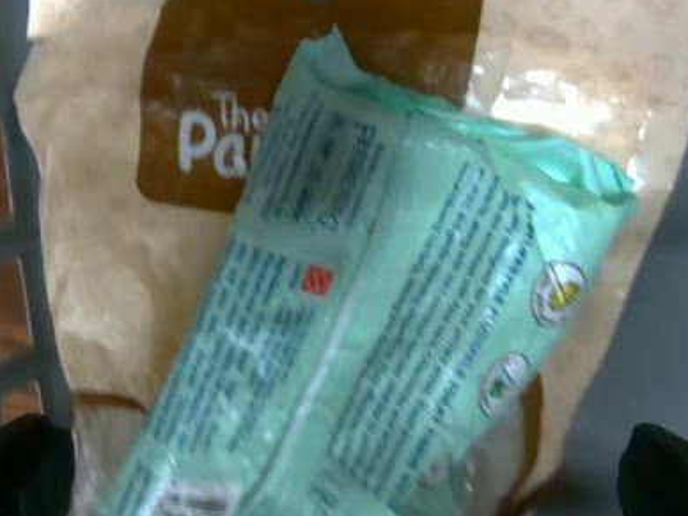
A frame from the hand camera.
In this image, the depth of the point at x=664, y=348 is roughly 13.1 centimeters.
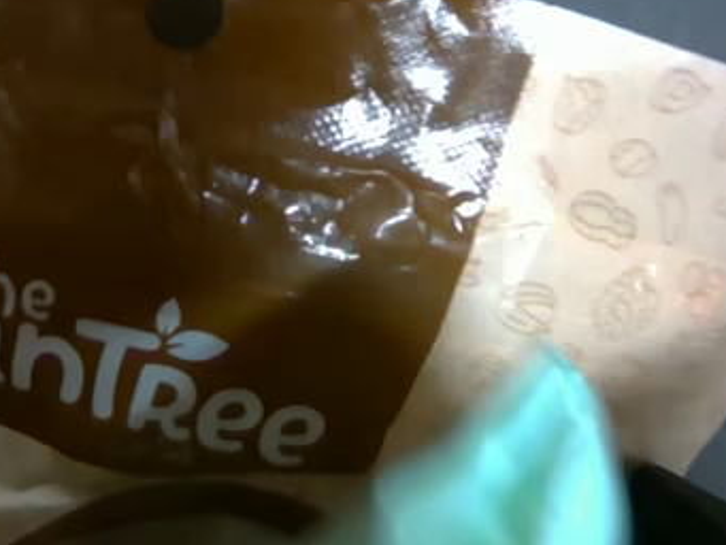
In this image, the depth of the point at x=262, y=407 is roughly 9.0 centimeters.
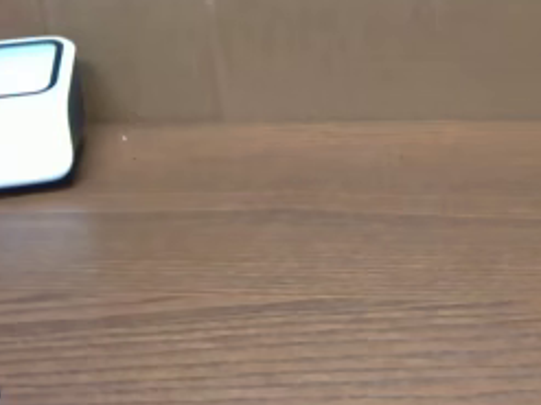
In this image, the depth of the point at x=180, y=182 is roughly 56.1 centimeters.
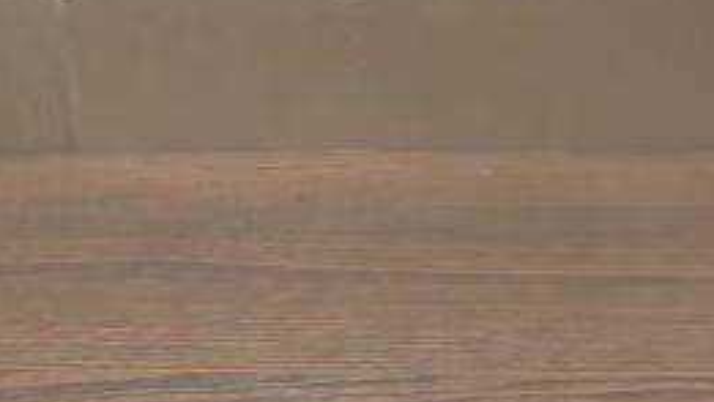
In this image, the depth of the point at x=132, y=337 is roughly 42.8 centimeters.
